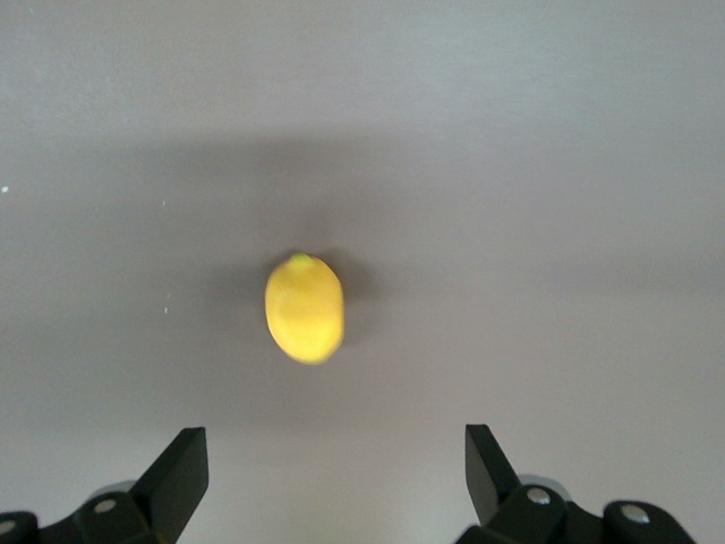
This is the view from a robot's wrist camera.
**From this vantage point, how far off is the lemon located at (305, 311)?**
It's about 13.1 inches away.

**Report the depth difference of the surface at (45, 443) with respect to the surface at (705, 110).**
I'd say 5.2 inches.

